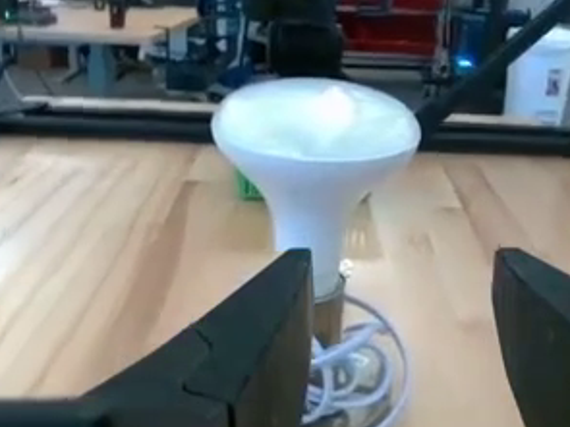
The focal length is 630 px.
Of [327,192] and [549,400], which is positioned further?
[327,192]

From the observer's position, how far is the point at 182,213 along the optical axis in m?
0.582

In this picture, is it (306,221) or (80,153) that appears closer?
(306,221)

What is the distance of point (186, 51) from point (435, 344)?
1.892 m

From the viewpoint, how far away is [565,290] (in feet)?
0.276

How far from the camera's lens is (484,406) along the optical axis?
35.0cm

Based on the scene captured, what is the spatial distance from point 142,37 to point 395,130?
66.35 inches

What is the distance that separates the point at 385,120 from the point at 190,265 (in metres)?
0.268

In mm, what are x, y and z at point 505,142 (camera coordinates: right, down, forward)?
(276, -89, 754)

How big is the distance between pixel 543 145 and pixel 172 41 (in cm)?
156.3

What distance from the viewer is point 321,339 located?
300mm

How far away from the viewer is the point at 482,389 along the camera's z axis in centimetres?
36.3

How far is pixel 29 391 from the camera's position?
36.4 centimetres

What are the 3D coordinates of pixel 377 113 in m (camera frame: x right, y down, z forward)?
(0.041, -0.045, 0.272)

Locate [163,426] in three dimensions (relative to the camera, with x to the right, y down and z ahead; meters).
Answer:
(-0.008, 0.014, 0.045)

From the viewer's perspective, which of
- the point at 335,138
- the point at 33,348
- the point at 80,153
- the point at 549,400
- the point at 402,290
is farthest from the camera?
the point at 80,153

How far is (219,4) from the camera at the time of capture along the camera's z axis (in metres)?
0.589

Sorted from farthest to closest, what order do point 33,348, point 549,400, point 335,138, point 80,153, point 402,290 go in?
point 80,153, point 402,290, point 33,348, point 335,138, point 549,400

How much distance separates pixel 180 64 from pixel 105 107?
4.459 feet

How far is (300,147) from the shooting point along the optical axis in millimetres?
248

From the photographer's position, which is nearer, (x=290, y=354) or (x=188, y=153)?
(x=290, y=354)

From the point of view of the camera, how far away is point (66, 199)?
60.4 cm

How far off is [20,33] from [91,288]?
1634mm
